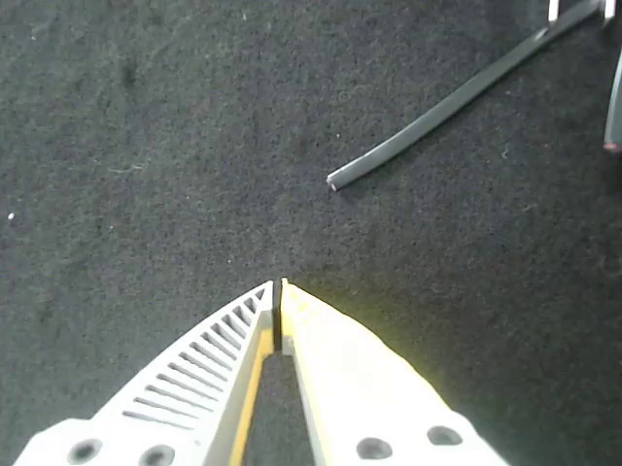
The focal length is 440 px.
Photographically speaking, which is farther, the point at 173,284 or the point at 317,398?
the point at 173,284

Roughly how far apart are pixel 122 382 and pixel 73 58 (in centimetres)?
10.8

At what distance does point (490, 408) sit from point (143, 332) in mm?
102

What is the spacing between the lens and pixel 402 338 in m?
0.121

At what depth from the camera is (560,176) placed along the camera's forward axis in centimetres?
11.5

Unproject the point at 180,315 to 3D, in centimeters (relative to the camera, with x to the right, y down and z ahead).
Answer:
(-3.7, 2.7, 13.5)

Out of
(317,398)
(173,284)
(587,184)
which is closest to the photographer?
(317,398)

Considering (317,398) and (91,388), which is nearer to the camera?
(317,398)

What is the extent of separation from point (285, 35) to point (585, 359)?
121 millimetres

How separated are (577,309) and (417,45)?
8.2cm

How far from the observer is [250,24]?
0.445 feet

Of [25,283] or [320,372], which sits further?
[25,283]

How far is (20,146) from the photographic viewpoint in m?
0.152

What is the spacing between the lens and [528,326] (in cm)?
11.4

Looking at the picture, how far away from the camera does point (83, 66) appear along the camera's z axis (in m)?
0.148

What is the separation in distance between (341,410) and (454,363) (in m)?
0.053

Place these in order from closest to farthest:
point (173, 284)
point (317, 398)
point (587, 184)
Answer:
1. point (317, 398)
2. point (587, 184)
3. point (173, 284)

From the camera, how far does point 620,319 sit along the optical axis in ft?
0.361

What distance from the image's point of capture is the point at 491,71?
120mm

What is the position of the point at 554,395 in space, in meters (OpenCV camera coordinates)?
(0.064, 0.043, 0.112)

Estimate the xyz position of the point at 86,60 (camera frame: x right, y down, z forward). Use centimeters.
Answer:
(-7.2, -5.6, 14.8)

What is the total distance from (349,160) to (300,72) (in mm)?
31

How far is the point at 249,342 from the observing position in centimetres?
9.9
